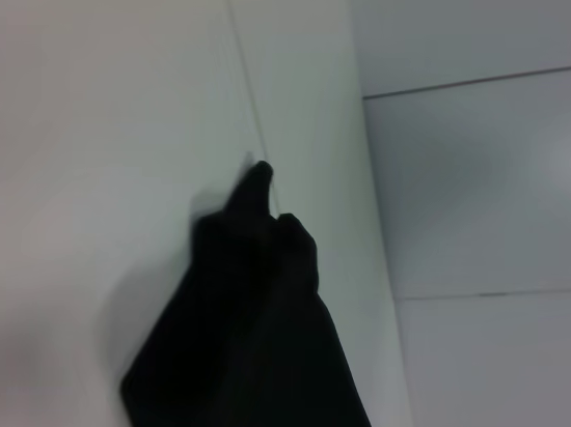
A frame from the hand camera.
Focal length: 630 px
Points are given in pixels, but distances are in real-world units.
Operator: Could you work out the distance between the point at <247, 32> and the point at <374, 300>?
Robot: They're about 56.6 centimetres apart.
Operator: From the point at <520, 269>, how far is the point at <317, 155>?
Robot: approx 61.8 centimetres
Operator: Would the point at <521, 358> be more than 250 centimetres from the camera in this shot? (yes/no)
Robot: No.
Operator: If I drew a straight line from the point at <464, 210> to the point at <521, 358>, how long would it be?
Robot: 31.4 centimetres or so.
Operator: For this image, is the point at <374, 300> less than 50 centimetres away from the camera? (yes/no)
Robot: No.
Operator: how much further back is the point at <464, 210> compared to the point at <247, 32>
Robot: by 63.3 centimetres
